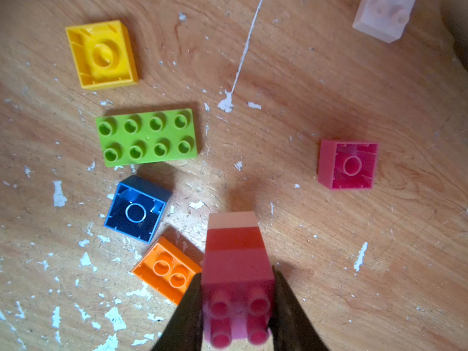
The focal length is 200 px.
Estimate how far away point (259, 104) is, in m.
0.15
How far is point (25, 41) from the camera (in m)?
0.13
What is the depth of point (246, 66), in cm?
14.0
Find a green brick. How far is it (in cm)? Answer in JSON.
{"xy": [149, 137], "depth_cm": 13.5}
